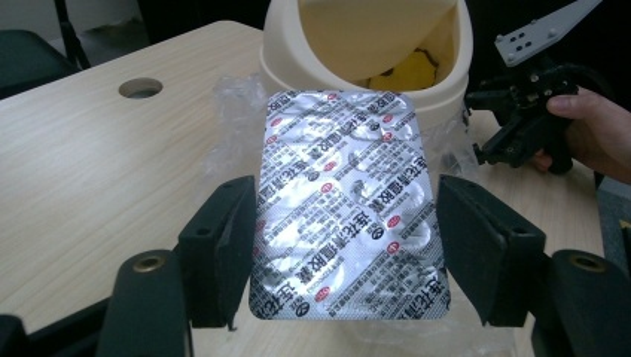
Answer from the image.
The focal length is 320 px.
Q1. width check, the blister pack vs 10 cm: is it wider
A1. No

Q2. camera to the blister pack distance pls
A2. It's 10.0 cm away.

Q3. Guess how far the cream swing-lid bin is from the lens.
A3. About 21.0 cm.

